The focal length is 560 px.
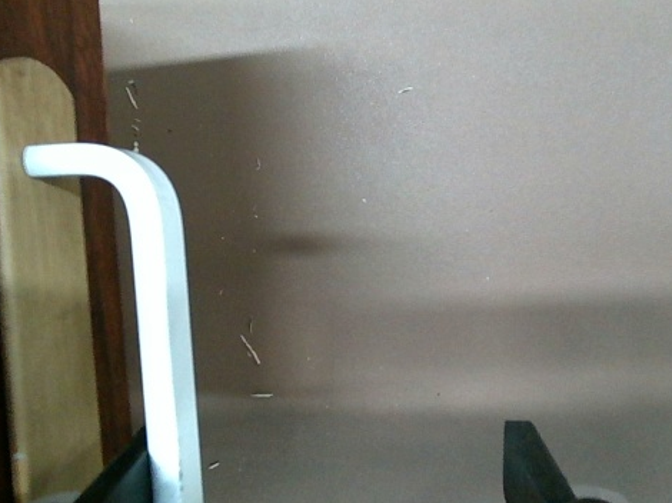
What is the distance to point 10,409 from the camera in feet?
0.451

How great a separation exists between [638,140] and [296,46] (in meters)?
0.163

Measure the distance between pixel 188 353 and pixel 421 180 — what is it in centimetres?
15.3

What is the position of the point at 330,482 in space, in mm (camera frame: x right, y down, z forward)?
(-2, 117, 286)

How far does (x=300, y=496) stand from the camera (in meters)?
0.290

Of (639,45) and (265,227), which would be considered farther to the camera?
(265,227)

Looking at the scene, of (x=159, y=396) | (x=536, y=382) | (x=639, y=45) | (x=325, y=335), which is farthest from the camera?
(x=325, y=335)

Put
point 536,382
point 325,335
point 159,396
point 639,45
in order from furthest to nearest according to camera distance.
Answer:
point 325,335, point 536,382, point 639,45, point 159,396

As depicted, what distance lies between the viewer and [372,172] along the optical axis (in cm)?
26.2

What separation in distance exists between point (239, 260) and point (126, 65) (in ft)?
0.376

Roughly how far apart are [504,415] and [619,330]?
6.7 centimetres

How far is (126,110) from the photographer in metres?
0.286

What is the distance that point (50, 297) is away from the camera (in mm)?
146

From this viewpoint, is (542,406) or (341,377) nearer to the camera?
(542,406)

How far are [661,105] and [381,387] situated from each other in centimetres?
18.3

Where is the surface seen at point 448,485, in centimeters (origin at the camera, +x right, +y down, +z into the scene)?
(5.5, 11.4, 27.2)

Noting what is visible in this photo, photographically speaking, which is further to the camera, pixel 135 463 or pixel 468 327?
pixel 468 327

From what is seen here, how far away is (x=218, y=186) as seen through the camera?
0.280 metres

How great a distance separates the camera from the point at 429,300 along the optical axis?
263 millimetres

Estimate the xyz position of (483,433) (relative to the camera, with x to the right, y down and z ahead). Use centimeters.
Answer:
(7.1, 8.7, 26.5)

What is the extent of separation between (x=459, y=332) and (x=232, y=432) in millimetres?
129

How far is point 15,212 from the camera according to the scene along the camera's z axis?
138mm

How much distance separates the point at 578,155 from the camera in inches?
9.41
